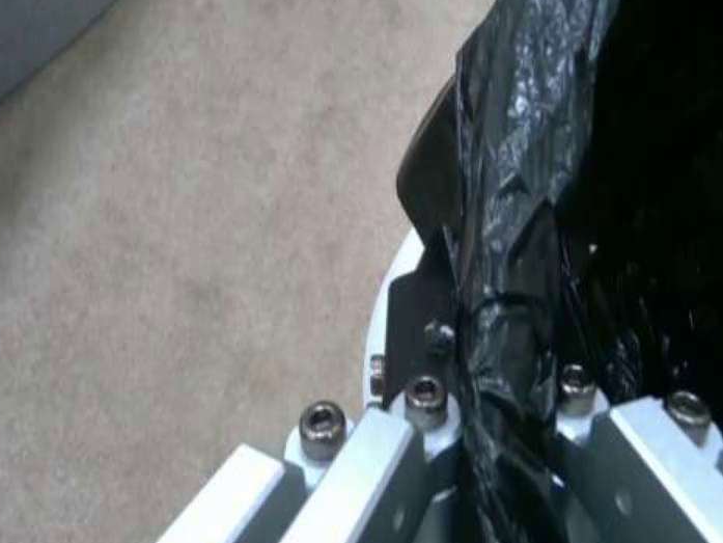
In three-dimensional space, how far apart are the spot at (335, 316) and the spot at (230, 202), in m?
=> 0.164
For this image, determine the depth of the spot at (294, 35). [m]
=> 0.716
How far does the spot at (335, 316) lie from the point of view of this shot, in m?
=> 0.516
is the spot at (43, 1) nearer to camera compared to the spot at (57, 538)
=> No.
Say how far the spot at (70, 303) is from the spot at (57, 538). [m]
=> 0.174
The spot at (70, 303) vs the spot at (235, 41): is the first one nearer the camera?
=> Yes.
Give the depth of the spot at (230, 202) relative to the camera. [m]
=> 0.581
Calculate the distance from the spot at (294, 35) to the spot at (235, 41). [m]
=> 0.078
